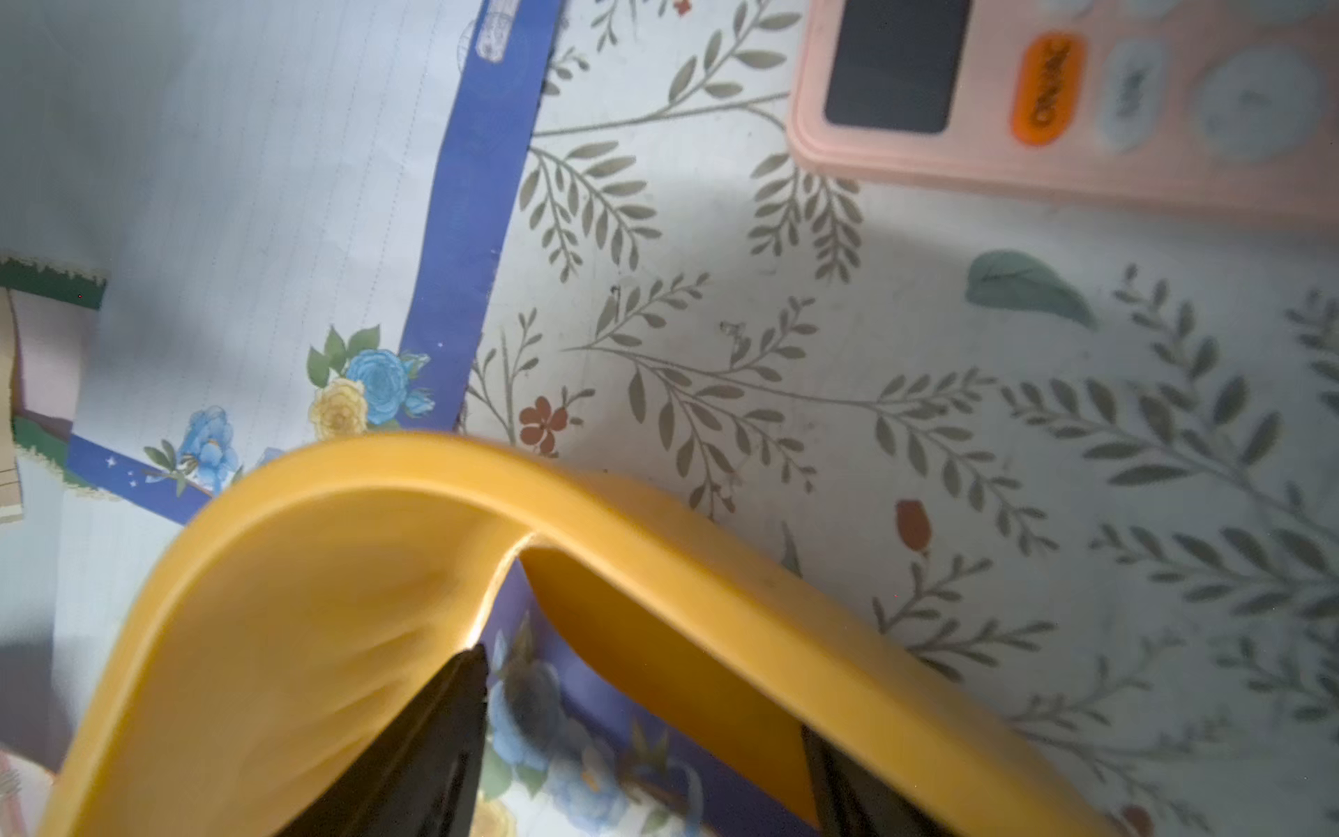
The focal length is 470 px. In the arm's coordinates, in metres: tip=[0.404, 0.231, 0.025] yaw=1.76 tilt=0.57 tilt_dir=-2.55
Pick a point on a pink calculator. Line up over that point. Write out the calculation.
Pink calculator: at (1155, 102)
Spot straight below the gripper: (666, 653)
Gap right in the picture: about 0.081 m
Gap up in the picture: about 0.094 m
Picture right, in the arm's axes = (cos(yaw), sin(yaw)) = (cos(1.76), sin(1.76)) = (-0.188, 0.982)
Picture up, in the arm's axes = (-sin(yaw), cos(yaw)) = (-0.982, -0.188)
Move = gap right * picture right + gap up * picture up = 0.081 * (-0.188, 0.982) + 0.094 * (-0.982, -0.188) = (-0.108, 0.062) m
New position = tip + move = (0.404, 0.231) + (-0.108, 0.062) = (0.296, 0.293) m
Distance to move = sqrt((-0.108)^2 + 0.062^2) = 0.125 m
Lined up to begin with (within 0.02 m)? 0.125 >= 0.02, so no
